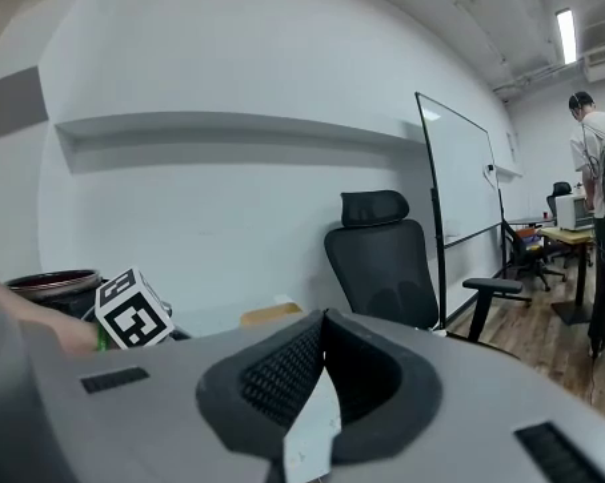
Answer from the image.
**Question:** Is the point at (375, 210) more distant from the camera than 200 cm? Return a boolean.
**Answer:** false

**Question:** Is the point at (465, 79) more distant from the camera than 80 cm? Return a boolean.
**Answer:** true

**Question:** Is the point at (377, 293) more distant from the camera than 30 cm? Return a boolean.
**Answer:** true

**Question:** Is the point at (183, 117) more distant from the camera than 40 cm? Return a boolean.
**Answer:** true

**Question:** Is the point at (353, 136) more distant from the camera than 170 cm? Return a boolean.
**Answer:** false

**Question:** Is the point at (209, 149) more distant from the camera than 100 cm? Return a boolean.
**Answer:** false

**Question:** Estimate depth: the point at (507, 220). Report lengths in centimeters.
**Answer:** about 207.7 cm

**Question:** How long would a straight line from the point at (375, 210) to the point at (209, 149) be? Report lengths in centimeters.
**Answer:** about 75.8 cm

